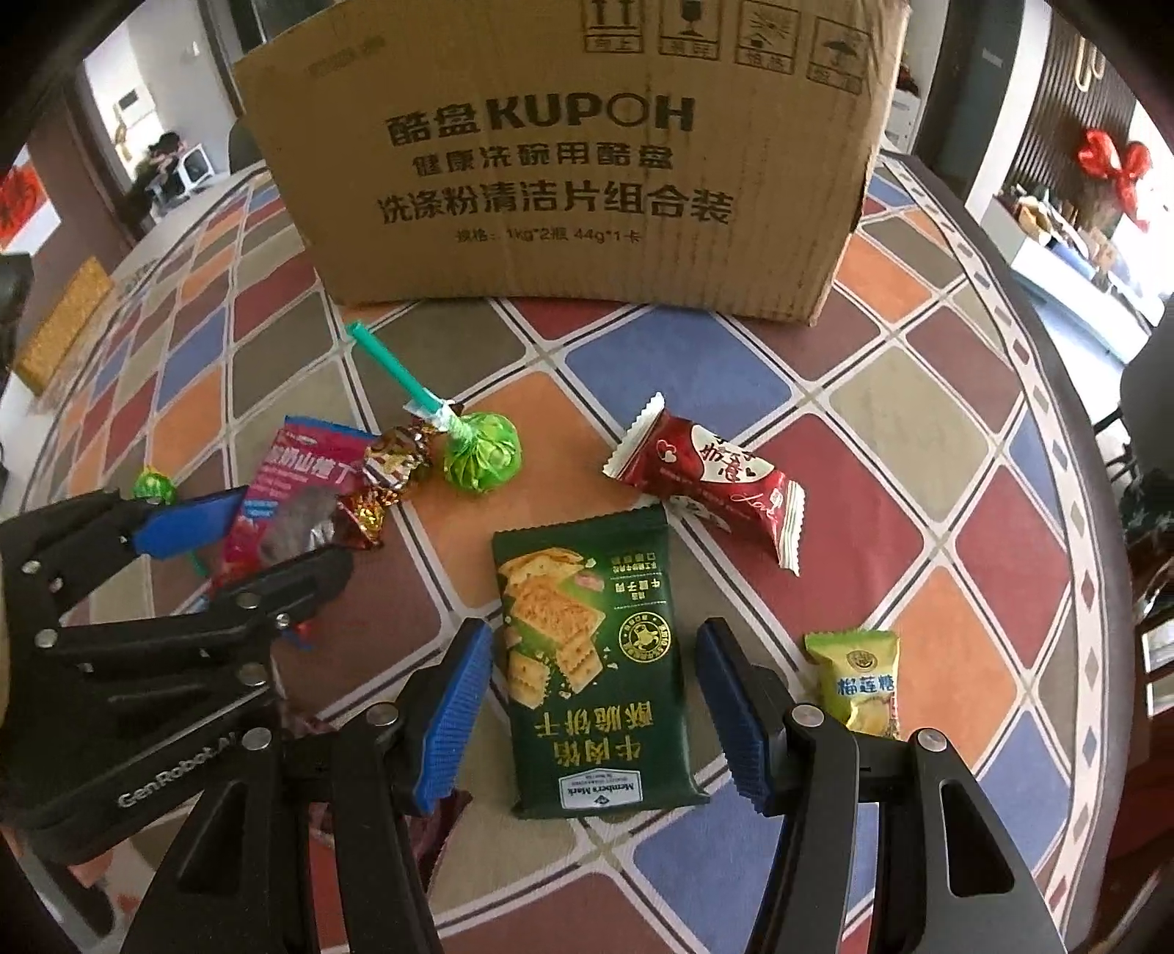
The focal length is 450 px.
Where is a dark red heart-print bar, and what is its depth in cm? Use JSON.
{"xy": [712, 478], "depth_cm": 12.2}
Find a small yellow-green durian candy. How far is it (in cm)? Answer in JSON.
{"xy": [858, 682], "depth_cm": 10.1}
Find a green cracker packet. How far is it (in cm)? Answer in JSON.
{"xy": [587, 660], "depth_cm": 11.1}
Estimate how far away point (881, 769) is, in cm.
5.8
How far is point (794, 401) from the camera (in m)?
0.16
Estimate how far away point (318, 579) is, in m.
0.12
